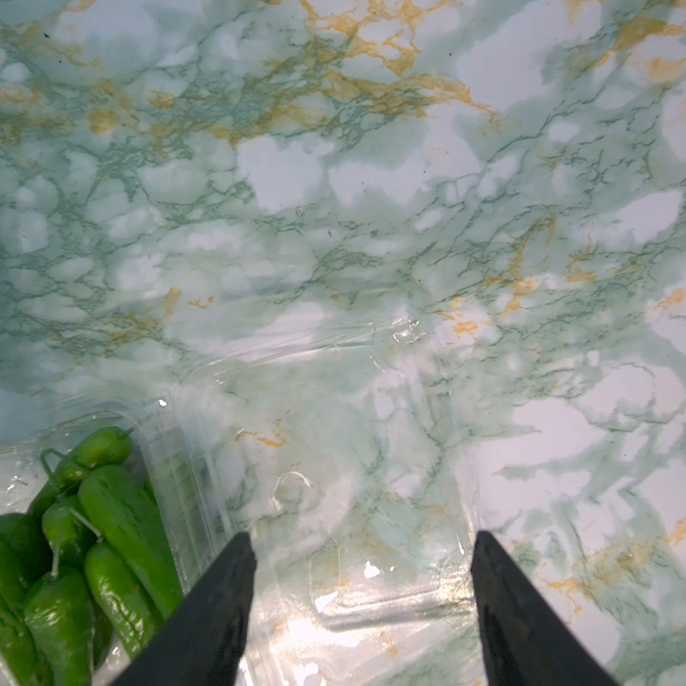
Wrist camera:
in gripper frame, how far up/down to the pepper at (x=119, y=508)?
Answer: 5.5 cm down
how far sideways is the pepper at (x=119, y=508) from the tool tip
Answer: 10.5 cm to the left
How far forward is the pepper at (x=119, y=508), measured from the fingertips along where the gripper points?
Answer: 6.0 cm
